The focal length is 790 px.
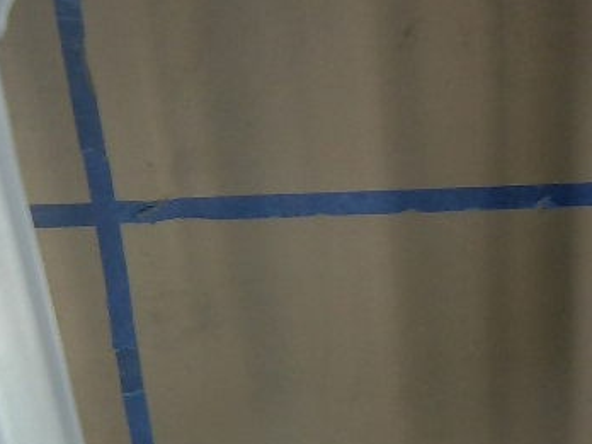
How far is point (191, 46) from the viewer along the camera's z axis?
0.30 metres

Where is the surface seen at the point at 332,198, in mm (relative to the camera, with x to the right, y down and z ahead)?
(15, -9, 315)

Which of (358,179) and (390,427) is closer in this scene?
(358,179)

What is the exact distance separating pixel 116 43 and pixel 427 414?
0.664ft

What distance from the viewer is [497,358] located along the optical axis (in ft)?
1.10

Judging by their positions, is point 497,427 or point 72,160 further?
point 497,427

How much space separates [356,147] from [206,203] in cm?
6.4

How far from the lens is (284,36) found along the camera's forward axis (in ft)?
0.96

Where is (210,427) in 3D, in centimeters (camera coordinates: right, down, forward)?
(-3.8, 9.2, 35.9)

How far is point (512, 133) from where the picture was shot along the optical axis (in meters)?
0.30

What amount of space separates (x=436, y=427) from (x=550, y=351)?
6.1 cm

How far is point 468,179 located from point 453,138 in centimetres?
1.8

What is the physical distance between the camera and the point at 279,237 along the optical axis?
1.059ft

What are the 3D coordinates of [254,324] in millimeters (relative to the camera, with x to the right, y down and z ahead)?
(-17, 43, 338)

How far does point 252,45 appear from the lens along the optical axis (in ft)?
0.97

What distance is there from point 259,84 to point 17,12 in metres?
0.09

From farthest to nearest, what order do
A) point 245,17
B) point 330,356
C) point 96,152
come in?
point 330,356 → point 96,152 → point 245,17

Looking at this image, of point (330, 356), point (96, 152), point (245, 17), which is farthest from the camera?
point (330, 356)

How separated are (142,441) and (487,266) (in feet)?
0.57

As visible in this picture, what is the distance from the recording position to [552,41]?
0.937 ft

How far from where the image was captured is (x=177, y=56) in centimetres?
29.9

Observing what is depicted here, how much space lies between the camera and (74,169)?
1.046 feet

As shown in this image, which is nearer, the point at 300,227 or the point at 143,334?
the point at 300,227
